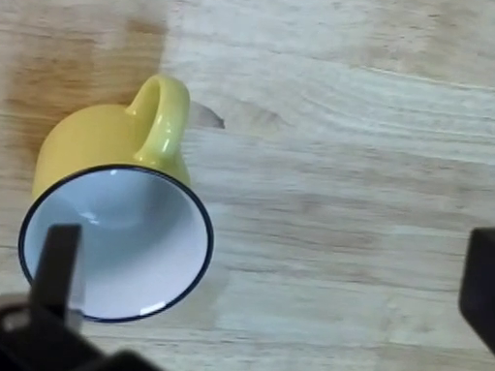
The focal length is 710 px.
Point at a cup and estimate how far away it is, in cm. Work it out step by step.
Location: (112, 186)
Endpoints: (91, 106), (129, 320)
Apparent size = √((129 − 91)² + (320 − 106)²) = 217 px
Real size ≈ 11.7 cm
Depth = focal length × real size ÷ apparent size = 710 × 11.7 ÷ 217 = 38.3 cm
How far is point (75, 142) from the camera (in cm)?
36.3
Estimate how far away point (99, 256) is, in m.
0.407
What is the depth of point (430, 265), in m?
0.487
